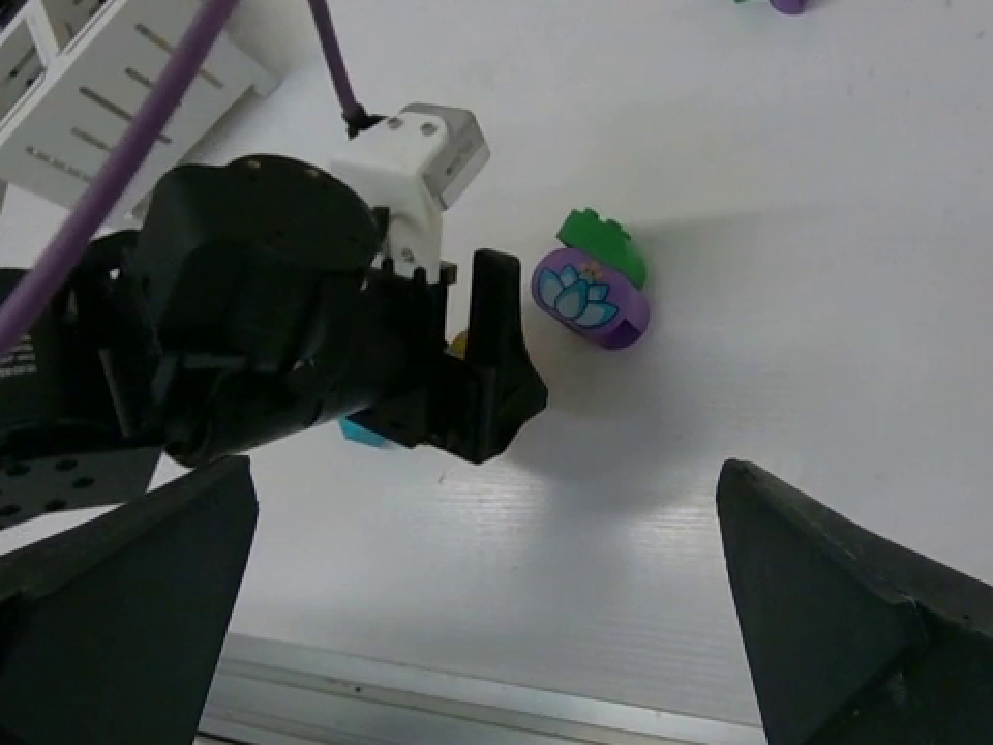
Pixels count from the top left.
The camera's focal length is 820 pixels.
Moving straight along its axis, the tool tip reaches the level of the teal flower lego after 23.3 cm.
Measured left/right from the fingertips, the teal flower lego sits 3.5 cm to the right.
